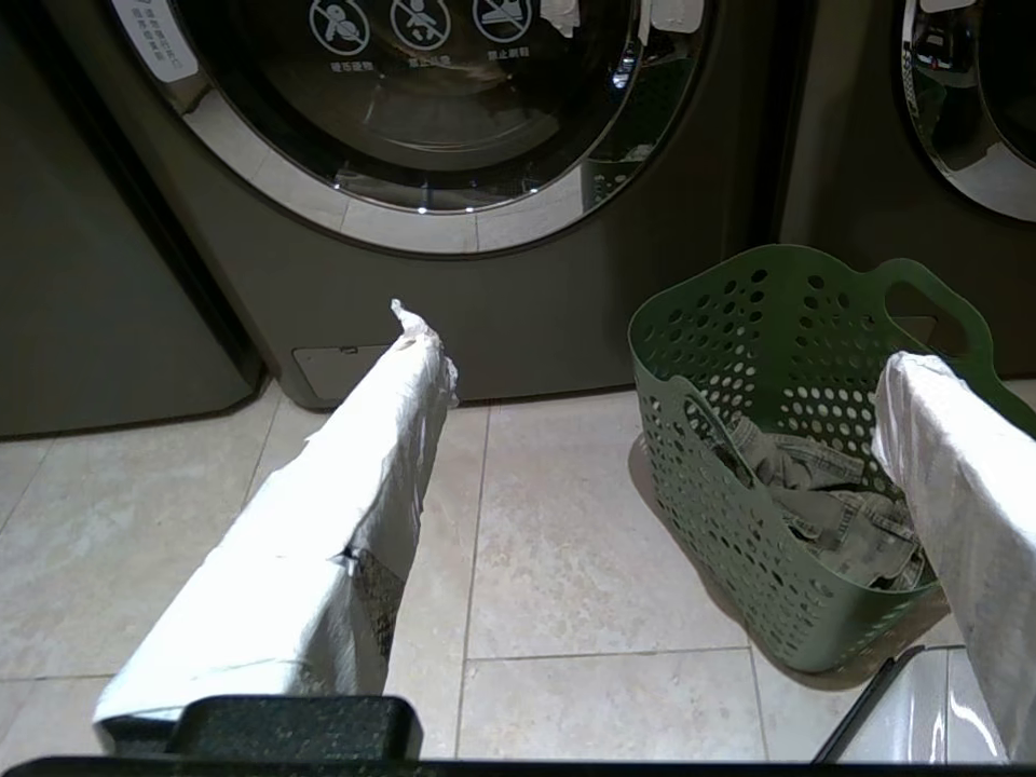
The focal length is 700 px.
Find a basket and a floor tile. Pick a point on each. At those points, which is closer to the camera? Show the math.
Basket: pixel (763, 341), depth: about 87.7 cm
Floor tile: pixel (663, 705), depth: about 76.6 cm
Depths: 76.6 < 87.7
Answer: floor tile
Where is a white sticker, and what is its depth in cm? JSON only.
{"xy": [164, 33], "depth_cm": 61.7}
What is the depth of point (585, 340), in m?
0.960
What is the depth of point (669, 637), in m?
0.814
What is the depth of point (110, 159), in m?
0.755
